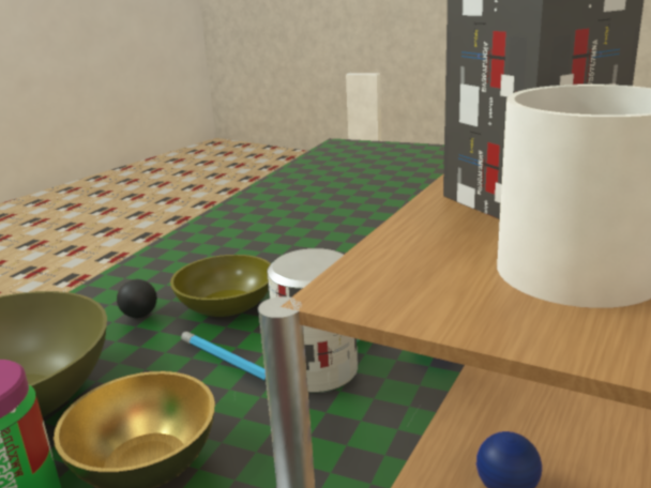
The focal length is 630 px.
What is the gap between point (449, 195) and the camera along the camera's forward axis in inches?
15.37

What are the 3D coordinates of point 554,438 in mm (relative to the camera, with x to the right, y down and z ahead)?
(173, 147, 480)

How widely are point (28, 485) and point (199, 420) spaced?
0.127 meters

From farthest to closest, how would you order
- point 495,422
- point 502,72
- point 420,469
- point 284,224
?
point 284,224 > point 495,422 > point 420,469 > point 502,72

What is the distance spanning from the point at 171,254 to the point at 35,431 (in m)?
0.457

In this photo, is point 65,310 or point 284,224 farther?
point 284,224

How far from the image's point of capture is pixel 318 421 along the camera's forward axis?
0.523 meters

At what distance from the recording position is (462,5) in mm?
342

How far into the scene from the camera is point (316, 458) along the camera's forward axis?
483 millimetres

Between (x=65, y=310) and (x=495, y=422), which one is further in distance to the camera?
(x=65, y=310)

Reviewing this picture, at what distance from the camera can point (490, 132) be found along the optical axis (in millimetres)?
345

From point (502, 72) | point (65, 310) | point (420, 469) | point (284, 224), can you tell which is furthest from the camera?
point (284, 224)

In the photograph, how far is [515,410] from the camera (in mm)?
512

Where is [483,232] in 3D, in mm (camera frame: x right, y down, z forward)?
(85, -6, 340)

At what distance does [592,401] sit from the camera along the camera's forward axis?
51.7 centimetres

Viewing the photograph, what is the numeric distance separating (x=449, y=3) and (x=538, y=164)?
143 mm

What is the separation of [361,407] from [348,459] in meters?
0.064

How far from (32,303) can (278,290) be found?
0.272m

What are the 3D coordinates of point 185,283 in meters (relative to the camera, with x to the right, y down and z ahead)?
(-0.159, 0.045, 0.725)

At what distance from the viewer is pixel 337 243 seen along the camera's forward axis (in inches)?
34.15

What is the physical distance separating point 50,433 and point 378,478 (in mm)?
273

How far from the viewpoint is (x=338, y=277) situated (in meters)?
0.298
